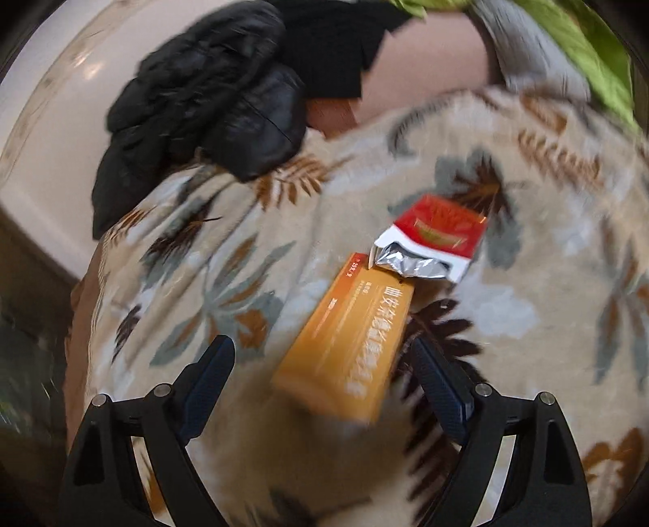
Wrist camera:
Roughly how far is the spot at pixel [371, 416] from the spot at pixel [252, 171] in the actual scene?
0.304 metres
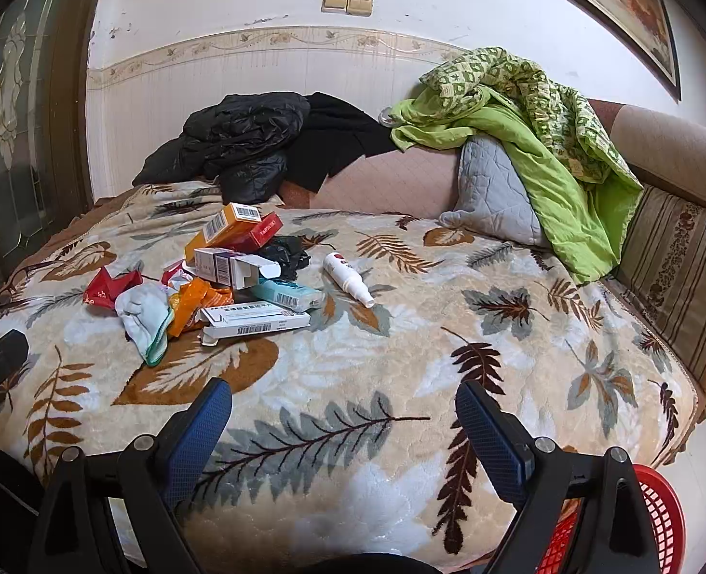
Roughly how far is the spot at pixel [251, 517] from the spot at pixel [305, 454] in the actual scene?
0.065 metres
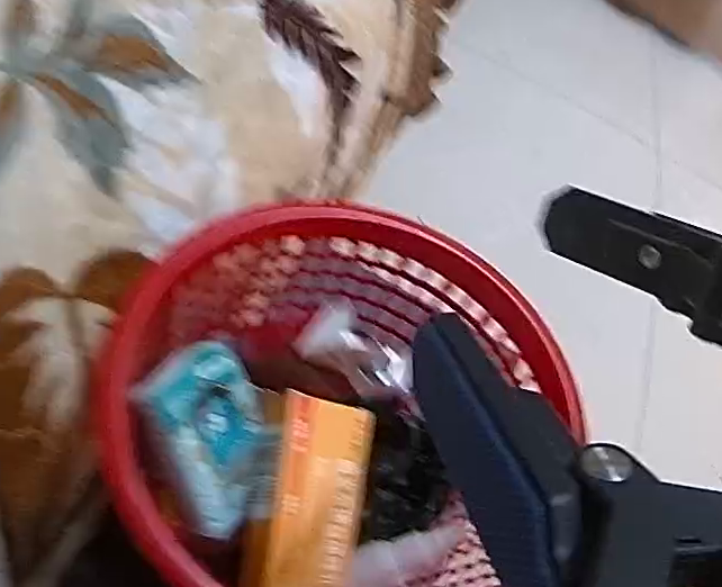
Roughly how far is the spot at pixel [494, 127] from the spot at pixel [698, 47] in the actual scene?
1.093 metres
